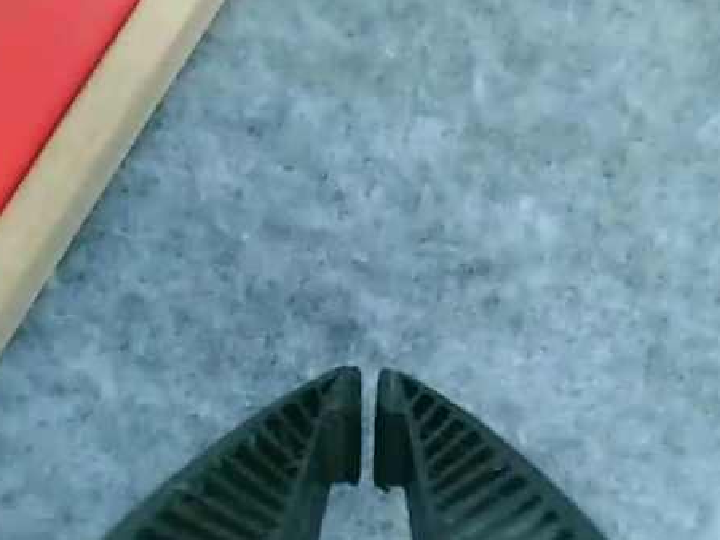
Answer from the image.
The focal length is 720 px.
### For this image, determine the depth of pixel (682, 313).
13 centimetres or so.

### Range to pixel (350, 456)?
The depth is 12 centimetres.

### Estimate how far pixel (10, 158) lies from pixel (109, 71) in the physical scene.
I'd say 2 centimetres.

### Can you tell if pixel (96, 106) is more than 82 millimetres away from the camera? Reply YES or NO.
YES.

